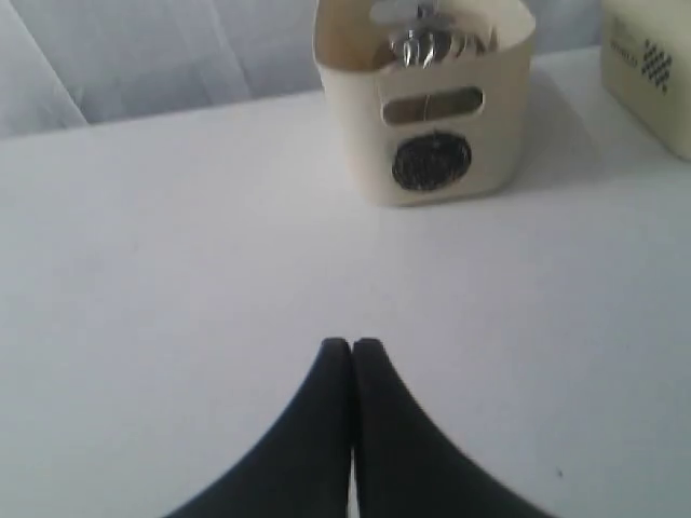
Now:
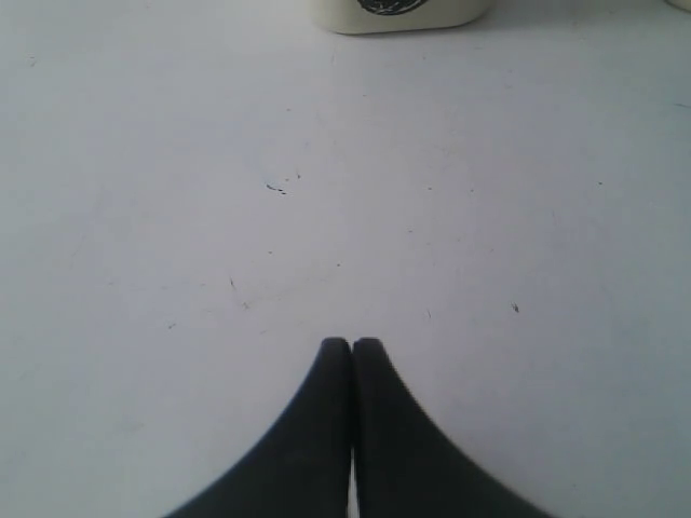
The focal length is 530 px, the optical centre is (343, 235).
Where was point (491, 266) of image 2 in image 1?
[535, 434]
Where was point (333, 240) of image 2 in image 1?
hidden
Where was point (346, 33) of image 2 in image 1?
[390, 206]
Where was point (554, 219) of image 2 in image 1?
[588, 384]
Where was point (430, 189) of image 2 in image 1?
[474, 357]
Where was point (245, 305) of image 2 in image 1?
hidden
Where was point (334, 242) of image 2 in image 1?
hidden
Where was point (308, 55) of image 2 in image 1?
[360, 228]
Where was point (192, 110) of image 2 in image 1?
[268, 288]
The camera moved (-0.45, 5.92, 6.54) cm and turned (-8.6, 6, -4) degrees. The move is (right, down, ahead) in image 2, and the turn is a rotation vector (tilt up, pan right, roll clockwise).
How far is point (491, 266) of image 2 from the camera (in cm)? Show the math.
Match in image 1: (535, 434)
Lens distortion: small
Without the rotation = (535, 434) rotated by (8.6, -6, 4) degrees = (457, 353)
Disparity in y = 353 - 266 = 87 px
Pixels from centre = 353 - 235 = 118 px
Depth = (focal length · move down - pixels from centre · move ahead) / disparity = (530 · 5.92 - 118 · 6.54) / 87 = (3137.6 - 771.72) / 87 = 2365.88 / 87 = 27.2 cm
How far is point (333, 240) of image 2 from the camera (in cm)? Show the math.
Match in image 1: hidden, so can't triangulate
Depth by eye ≈ 29.4 cm
